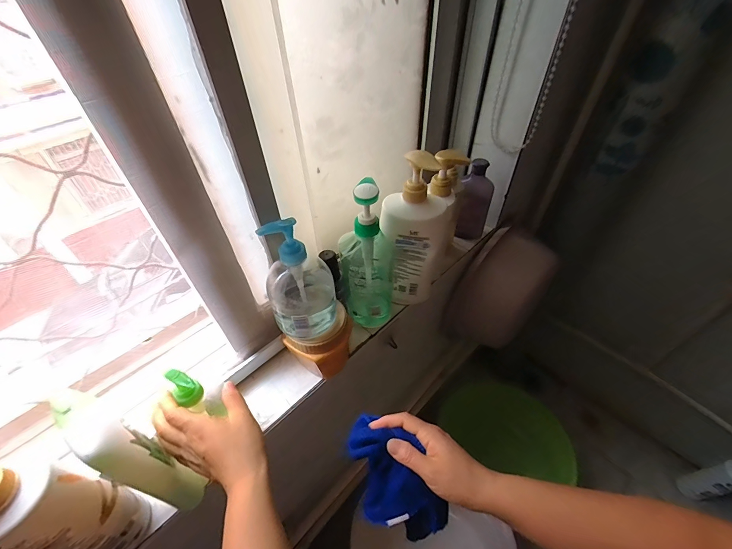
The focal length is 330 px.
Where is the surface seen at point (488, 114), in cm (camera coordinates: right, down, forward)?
(23.3, -30.4, 62.1)

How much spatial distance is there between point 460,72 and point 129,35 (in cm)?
55.3

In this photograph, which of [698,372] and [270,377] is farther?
[698,372]

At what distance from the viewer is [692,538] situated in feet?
0.896

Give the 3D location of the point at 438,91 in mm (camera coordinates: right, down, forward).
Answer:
(119, -302, 540)

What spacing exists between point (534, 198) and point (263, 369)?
0.870m

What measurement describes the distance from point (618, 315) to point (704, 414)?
1.341 feet

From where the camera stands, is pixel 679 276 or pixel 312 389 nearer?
pixel 312 389

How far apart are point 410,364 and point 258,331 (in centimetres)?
47.4

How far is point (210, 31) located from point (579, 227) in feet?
3.387

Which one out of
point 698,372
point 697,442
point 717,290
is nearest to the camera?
point 717,290

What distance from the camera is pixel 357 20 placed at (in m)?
0.379

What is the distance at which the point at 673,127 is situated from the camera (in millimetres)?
605

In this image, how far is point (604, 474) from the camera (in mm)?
1235

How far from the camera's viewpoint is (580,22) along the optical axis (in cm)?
61.0

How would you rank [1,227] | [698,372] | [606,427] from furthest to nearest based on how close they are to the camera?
[606,427] → [698,372] → [1,227]

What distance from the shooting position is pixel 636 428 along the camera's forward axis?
130.5 cm

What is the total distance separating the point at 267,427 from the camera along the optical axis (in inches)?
18.13

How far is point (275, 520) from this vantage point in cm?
29.8

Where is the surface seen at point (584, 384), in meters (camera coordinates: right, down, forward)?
(0.895, 0.450, 1.340)

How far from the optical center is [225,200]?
37.1cm

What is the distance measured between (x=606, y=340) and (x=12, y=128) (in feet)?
4.985

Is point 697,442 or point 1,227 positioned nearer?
point 1,227
